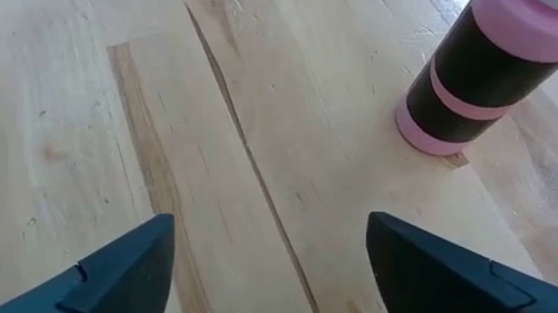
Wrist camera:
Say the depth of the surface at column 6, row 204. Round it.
6 inches
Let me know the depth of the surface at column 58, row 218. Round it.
6 inches
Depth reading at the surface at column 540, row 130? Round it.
7 inches
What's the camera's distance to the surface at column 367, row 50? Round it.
8 inches
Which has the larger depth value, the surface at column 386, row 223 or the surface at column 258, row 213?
the surface at column 258, row 213
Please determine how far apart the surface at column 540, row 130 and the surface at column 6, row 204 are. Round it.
9 inches
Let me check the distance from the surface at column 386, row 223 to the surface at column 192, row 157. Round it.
4 inches
